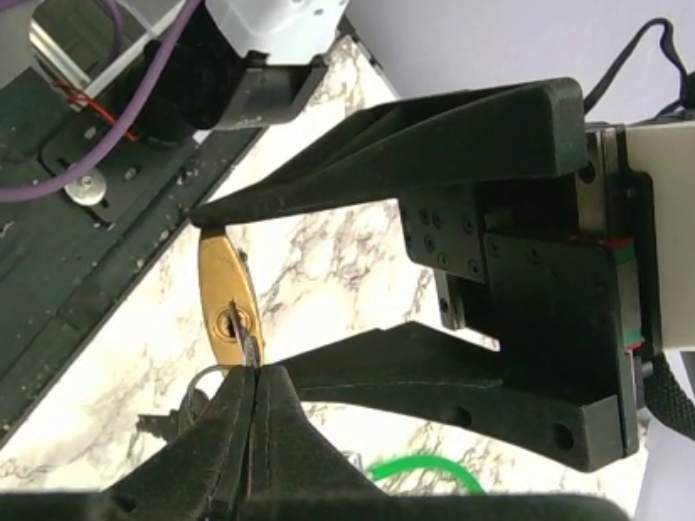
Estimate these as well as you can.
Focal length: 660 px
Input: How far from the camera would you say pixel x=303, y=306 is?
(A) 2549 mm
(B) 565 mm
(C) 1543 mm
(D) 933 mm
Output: (B)
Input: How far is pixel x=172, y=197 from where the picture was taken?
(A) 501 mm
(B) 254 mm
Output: (A)
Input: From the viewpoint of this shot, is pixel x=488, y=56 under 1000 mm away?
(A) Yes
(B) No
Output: (A)
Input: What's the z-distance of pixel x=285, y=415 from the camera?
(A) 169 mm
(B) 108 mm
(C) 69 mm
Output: (B)
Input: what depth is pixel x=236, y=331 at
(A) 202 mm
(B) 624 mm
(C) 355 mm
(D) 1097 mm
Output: (A)
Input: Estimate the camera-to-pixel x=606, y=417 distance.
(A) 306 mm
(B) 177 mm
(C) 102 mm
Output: (B)
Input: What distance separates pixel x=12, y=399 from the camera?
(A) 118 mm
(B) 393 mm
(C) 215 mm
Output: (B)
